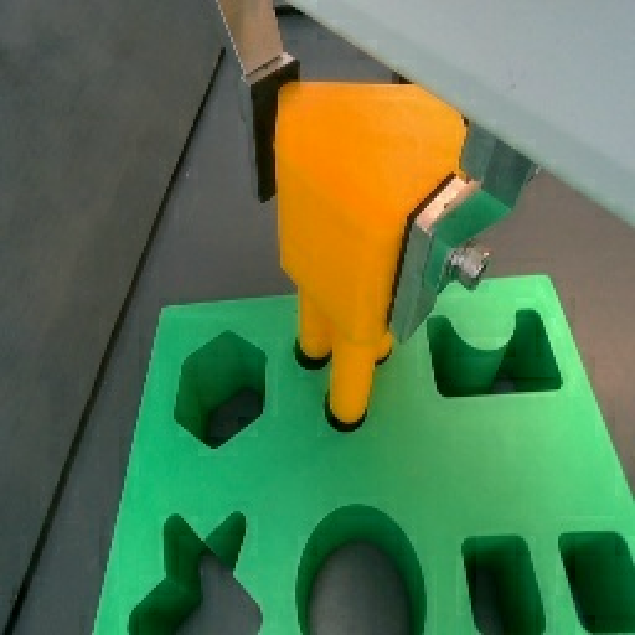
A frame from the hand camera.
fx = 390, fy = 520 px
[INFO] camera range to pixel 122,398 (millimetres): 270
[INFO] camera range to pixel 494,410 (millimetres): 187
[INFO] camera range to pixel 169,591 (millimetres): 175
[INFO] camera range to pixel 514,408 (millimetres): 187
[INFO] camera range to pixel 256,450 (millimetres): 190
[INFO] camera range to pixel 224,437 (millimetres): 247
